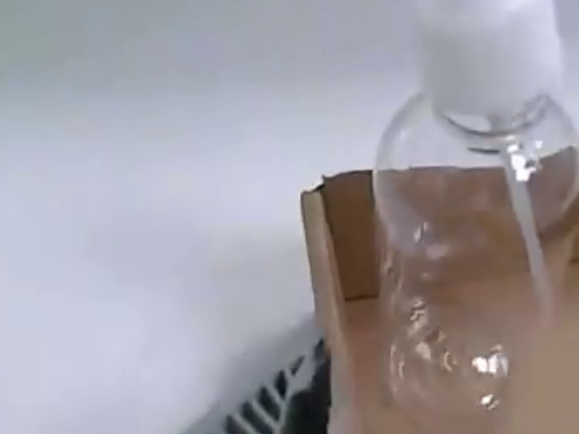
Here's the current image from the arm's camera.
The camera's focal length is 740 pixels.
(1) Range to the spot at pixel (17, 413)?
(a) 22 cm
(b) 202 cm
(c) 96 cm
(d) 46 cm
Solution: (a)
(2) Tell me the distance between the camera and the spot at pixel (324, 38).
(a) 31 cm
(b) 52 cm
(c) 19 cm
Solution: (a)
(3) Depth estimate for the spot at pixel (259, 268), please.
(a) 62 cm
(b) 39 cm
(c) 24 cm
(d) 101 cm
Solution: (c)
